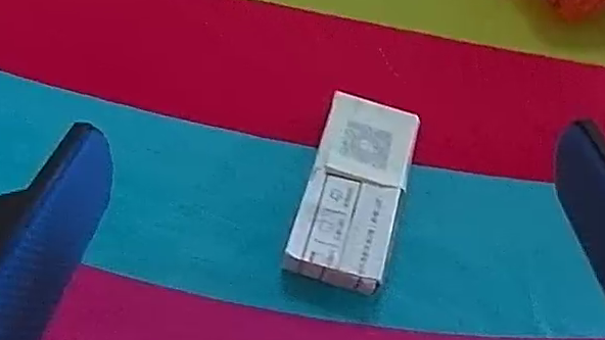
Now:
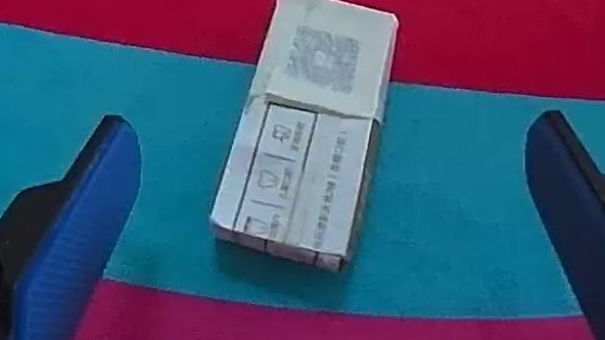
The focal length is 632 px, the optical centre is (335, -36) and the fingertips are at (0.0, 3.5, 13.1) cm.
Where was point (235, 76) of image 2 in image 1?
[297, 154]
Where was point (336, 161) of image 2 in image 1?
[375, 216]
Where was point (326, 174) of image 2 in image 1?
[367, 224]
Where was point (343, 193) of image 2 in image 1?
[379, 238]
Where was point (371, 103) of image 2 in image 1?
[400, 177]
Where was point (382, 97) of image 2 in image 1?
[407, 174]
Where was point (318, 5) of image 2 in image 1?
[362, 106]
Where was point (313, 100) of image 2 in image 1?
[359, 173]
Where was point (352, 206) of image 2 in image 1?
[385, 247]
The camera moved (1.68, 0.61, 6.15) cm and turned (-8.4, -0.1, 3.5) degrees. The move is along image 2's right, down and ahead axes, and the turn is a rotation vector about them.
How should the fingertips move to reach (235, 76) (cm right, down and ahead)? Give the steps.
Match in image 1: (297, 154)
Lens distortion: small
Without the rotation = (297, 154) rotated by (8.4, 0.1, -3.5) degrees = (308, 58)
Shift in x = 308 - 235 = 73 px
Pixels from centre = 308 - 335 = -27 px
Depth = (focal length × move right - pixels from centre × move ahead) / shift = (632 × 1.68 - (-27) × 6.15) / 73 = (1061.76 - (-166.05)) / 73 = 1227.81 / 73 = 16.8 cm
Right of the camera = (x - centre x) × depth / focal length = (235 - 335) × 16.8 / 632 = -2.7 cm
Down from the camera = (y - centre y) × depth / focal length = (76 - (-36)) × 16.8 / 632 = 3.0 cm
From the fingertips = (right, down, depth) - fingertips = (-2.7, 3.0, 16.8) - (0.0, 3.5, 13.1) = (-2.7, -0.5, 3.7) cm
Would closing now pinch that exact spot? no
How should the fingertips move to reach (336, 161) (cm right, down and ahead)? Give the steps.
Match in image 1: (375, 216)
Lens distortion: too large to triangulate
Depth ≈ 13.7 cm
Right of the camera = (x - centre x) × depth / focal length = (336 - 335) × 13.7 / 632 = 0.0 cm
Down from the camera = (y - centre y) × depth / focal length = (161 - (-36)) × 13.7 / 632 = 4.3 cm
From the fingertips = (right, down, depth) - fingertips = (0.0, 4.3, 13.7) - (0.0, 3.5, 13.1) = (0.0, 0.8, 0.6) cm
Would closing now pinch that exact spot? maybe
